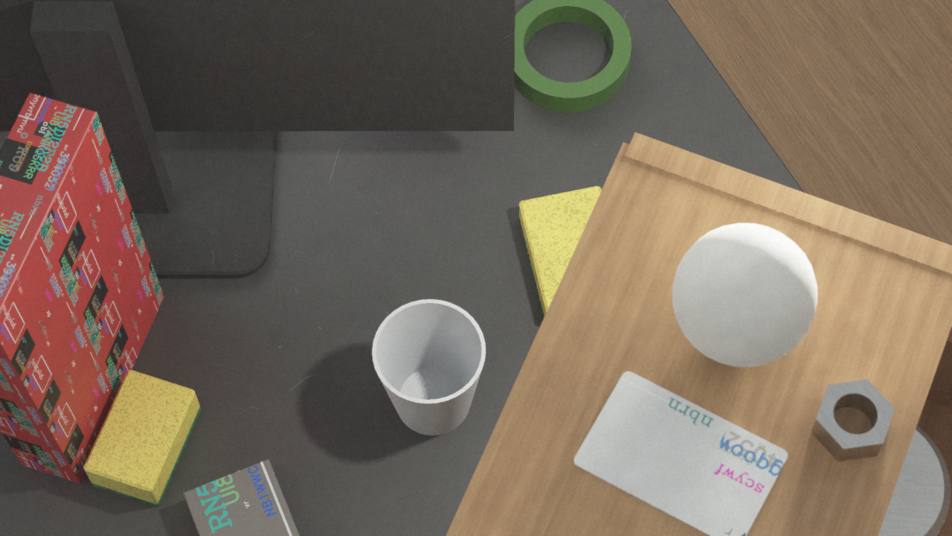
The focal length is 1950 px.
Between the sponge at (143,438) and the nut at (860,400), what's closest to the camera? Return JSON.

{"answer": "nut"}

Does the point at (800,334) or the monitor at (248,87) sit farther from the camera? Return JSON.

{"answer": "monitor at (248,87)"}

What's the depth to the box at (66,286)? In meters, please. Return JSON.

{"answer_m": 1.35}

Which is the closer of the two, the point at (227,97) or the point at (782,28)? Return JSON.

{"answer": "point at (227,97)"}

